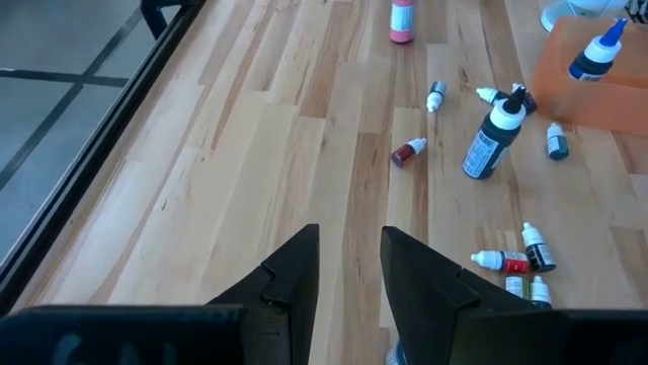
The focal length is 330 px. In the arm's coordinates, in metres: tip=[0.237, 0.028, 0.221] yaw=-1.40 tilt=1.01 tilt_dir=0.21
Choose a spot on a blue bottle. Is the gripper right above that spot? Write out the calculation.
Blue bottle: at (597, 56)
Where the gripper would land: (355, 363)
Gap right in the picture ≈ 0.267 m
Gap up in the picture ≈ 0.264 m
Picture right, in the arm's axes = (cos(yaw), sin(yaw)) = (cos(-1.40), sin(-1.40)) = (0.170, -0.985)
Picture up, in the arm's axes = (-sin(yaw), cos(yaw)) = (0.985, 0.170)
Move = gap right × picture right + gap up × picture up = 0.267 × (0.170, -0.985) + 0.264 × (0.985, 0.170) = (0.305, -0.218) m
Goal = tip + move = (0.237, 0.028) + (0.305, -0.218) = (0.542, -0.190) m
Length of the move = √(0.305² + (-0.218)²) = 0.375 m
Lined up (within 0.02 m)? 0.375 ≥ 0.02, so no
